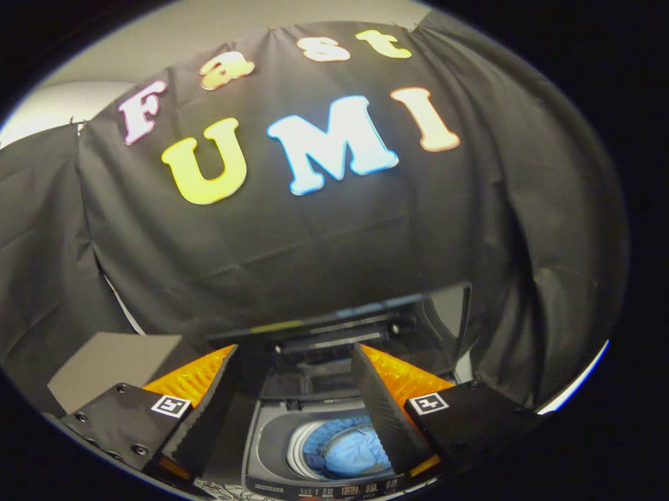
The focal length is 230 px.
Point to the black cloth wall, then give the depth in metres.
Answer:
(336, 229), 0.742 metres

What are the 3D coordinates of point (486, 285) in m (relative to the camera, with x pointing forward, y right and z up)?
(0.822, 0.672, -0.161)

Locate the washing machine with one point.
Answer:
(266, 445)

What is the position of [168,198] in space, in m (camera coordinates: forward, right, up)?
(0.664, -0.602, 0.234)

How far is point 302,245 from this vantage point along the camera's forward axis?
75.9cm

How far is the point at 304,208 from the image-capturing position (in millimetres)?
722

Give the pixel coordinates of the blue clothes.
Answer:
[346, 452]

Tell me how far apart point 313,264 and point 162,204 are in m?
0.631

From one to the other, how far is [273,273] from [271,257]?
0.071 metres

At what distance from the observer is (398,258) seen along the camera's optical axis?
0.771 meters

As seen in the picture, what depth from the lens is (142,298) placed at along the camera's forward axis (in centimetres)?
67.4

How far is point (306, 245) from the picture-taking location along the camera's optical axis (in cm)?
76.0

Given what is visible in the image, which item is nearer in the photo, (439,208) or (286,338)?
(286,338)

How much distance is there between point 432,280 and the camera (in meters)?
0.800

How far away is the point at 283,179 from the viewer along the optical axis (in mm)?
693

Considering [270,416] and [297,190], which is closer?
[270,416]

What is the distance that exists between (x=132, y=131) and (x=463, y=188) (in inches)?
53.04

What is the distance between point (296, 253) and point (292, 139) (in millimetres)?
441

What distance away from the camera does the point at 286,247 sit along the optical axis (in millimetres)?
759
